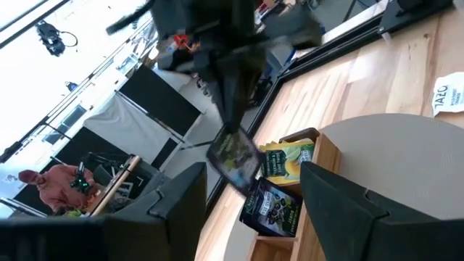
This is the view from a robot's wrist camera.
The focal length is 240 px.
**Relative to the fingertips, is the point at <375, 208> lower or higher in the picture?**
In the picture, the point at <375, 208> appears lower than the fingertips.

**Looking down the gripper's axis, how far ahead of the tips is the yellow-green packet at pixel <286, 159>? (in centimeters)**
Something like 21.8 cm.

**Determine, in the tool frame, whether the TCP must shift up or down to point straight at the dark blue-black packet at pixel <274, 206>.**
You'd move down.

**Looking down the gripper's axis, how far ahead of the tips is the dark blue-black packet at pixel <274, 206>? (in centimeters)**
Something like 16.0 cm.

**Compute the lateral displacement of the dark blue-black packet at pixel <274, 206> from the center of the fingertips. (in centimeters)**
4.3 cm to the right or so.

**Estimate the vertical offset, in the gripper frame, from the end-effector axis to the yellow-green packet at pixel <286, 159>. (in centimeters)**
It's 10.2 cm down.

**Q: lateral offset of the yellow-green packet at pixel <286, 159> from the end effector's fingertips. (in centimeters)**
Just about 6.8 cm to the right.

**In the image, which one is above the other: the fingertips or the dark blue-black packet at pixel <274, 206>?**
In the image, the fingertips are above the dark blue-black packet at pixel <274, 206>.

